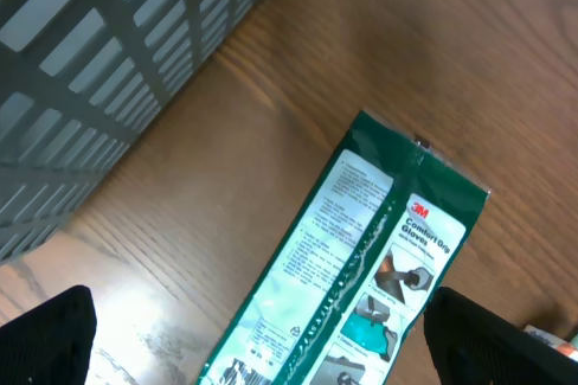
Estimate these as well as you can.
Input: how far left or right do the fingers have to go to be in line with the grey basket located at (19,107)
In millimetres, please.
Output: My estimate is 78 millimetres left.
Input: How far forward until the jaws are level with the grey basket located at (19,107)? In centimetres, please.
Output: About 5.1 centimetres, forward only.
